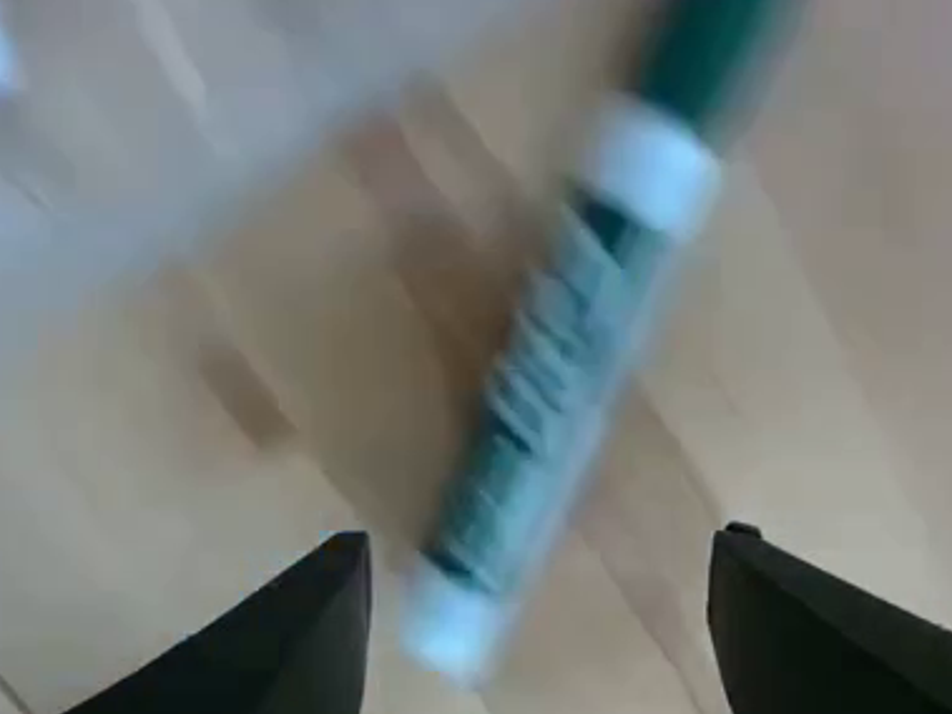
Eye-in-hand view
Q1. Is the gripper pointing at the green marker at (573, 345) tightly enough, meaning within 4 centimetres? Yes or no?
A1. Yes.

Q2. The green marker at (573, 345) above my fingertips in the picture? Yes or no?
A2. Yes.

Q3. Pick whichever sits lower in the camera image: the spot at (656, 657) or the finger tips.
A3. The spot at (656, 657).

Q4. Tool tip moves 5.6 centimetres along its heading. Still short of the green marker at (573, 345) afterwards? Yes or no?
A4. No.

